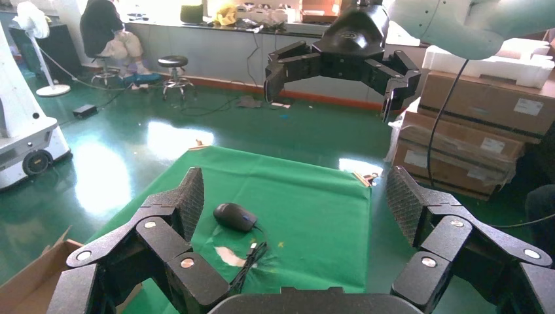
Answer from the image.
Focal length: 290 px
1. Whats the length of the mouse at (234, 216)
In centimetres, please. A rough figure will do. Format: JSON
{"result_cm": 11}
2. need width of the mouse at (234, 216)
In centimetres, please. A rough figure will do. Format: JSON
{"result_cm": 6}
